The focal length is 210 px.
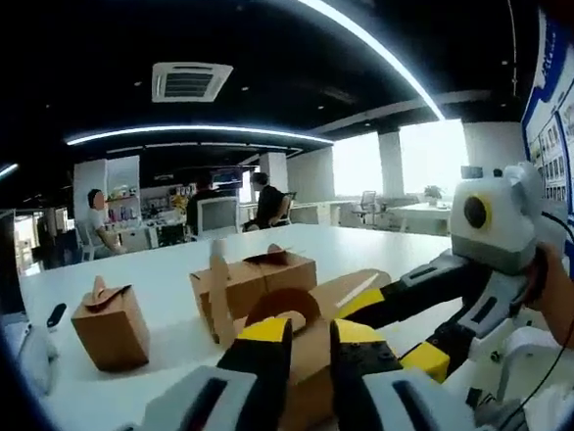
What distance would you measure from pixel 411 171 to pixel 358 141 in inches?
61.27

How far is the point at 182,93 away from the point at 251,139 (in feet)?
9.55

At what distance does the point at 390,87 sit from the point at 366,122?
1521 mm

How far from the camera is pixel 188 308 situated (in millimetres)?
339

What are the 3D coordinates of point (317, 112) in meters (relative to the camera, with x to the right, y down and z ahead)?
(0.575, -2.063, 3.731)

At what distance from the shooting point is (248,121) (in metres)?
3.80

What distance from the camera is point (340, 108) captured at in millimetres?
3567

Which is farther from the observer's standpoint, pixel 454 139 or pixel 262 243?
pixel 454 139

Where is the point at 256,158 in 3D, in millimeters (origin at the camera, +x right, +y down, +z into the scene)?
(-937, -1712, 6009)

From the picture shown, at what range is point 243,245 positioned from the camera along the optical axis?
0.87 meters

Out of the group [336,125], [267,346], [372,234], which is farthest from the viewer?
[336,125]

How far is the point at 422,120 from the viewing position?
337.3cm

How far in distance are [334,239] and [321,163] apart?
495.3 centimetres

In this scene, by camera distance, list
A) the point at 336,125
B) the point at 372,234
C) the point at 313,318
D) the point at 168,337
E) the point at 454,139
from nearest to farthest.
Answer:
the point at 313,318 → the point at 168,337 → the point at 372,234 → the point at 454,139 → the point at 336,125

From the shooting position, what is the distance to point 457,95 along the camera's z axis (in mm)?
2163

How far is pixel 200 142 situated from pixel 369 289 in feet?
16.70

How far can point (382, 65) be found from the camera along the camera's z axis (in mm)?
2058

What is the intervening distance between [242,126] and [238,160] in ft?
7.86

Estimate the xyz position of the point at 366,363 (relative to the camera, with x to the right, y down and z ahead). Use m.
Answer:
(0.032, 0.061, 0.064)

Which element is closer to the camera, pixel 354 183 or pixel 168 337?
pixel 168 337

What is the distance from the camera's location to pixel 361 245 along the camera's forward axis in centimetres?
70.4

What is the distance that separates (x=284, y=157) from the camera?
238.81 inches

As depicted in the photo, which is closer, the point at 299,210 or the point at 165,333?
the point at 165,333
